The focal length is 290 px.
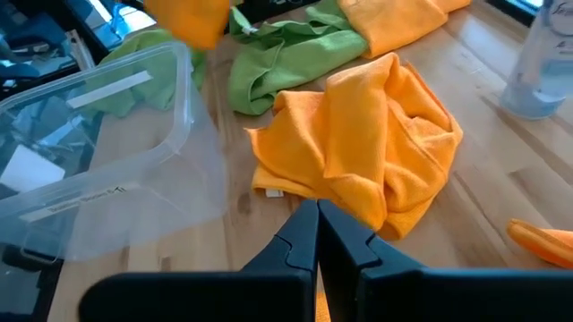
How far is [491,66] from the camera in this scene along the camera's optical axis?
0.406 meters

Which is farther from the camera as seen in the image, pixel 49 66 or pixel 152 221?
pixel 49 66

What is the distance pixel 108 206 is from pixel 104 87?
0.164 metres

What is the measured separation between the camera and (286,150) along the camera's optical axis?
1.200 ft

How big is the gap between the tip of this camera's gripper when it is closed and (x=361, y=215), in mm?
193

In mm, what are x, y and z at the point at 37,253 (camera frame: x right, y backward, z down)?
(-311, -351, 112)

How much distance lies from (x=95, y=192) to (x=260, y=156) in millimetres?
188

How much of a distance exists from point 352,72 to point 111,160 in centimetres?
39.9

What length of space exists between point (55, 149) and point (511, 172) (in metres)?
0.566

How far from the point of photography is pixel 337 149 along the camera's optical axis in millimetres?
348

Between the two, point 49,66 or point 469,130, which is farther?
point 49,66

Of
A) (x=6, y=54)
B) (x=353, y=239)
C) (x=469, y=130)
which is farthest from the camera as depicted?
(x=6, y=54)

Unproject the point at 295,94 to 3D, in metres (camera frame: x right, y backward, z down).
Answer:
(0.005, -0.414, -0.096)

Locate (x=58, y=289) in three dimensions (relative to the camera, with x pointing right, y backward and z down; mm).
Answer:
(-285, -352, 156)

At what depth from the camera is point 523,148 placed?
0.324 m

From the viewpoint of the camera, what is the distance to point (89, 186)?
9.43 inches

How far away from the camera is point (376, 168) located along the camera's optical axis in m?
0.306

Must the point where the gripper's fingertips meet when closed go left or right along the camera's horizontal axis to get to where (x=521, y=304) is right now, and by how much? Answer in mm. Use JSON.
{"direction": "right", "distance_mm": 18}

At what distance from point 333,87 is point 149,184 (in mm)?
250

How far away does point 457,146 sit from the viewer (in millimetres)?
345

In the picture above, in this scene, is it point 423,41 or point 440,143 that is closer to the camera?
point 440,143

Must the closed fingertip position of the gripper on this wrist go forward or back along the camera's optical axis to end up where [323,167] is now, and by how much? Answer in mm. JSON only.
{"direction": "forward", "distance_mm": 224}

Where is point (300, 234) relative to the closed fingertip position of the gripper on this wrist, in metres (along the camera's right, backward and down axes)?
(-0.008, 0.034, 0.000)

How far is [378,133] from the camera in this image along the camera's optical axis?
321mm

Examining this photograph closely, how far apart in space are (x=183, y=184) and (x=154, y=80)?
0.515 feet

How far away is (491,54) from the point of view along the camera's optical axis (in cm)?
42.2

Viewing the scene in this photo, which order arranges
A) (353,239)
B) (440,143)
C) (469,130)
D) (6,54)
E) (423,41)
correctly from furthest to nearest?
(6,54) > (423,41) > (469,130) > (440,143) > (353,239)
